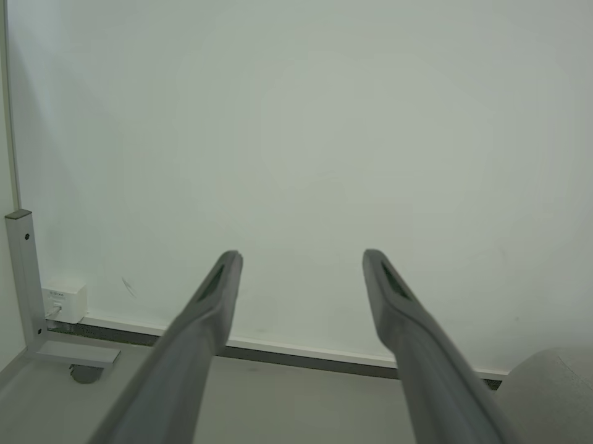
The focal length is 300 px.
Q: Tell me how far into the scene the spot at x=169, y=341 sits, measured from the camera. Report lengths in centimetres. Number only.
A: 6.9
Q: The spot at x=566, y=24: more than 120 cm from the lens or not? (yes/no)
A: no
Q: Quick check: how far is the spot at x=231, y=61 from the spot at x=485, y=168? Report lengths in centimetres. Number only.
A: 57.7
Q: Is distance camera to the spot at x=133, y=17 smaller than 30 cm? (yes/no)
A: no
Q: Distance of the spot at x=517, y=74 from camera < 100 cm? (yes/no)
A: yes
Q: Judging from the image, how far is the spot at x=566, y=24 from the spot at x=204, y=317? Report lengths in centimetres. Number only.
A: 85.1
